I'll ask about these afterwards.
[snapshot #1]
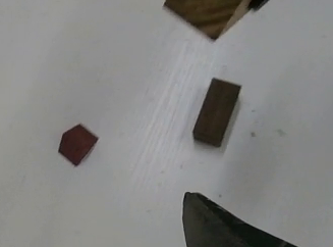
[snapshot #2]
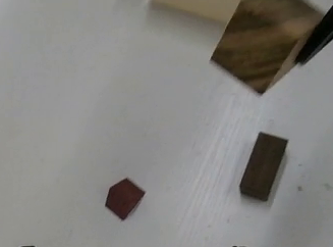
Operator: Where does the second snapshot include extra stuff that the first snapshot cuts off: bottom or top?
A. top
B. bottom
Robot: A.
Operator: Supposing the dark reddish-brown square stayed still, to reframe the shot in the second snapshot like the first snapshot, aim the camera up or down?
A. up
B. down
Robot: B.
